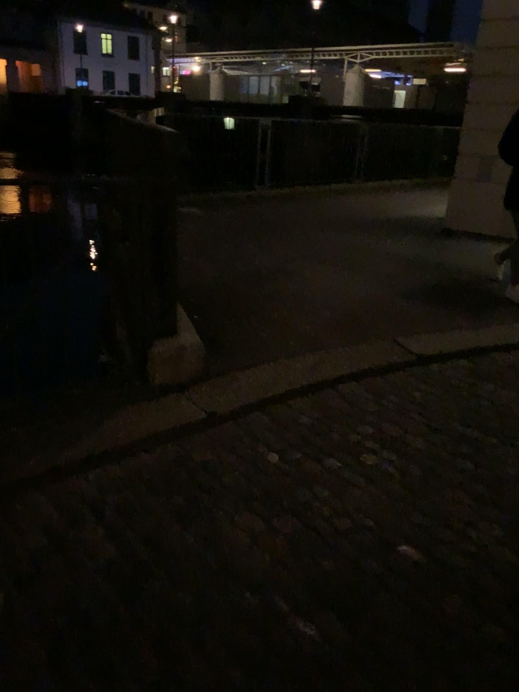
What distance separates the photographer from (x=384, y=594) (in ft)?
5.56

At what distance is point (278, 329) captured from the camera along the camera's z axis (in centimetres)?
364

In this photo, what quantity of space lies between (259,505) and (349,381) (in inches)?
46.4

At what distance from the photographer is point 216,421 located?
2674 millimetres

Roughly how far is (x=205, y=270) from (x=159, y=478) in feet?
8.77

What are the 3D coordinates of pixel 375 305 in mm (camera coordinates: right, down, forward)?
(858, -241, 4168)

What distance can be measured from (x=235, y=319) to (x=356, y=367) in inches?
36.3

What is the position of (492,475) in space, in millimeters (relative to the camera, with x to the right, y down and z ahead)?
(934, 550, 2281)

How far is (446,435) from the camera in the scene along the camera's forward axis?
2.59 metres

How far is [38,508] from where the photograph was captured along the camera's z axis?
2.06 meters

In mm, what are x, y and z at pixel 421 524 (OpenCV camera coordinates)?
(573, 653, 2002)

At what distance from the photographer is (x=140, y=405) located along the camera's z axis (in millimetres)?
2709

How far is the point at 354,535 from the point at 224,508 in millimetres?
475

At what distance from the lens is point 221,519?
6.64 ft

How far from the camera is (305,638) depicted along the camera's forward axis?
5.05 ft

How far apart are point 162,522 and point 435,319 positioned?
104 inches

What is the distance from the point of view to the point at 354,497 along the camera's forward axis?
2.16m
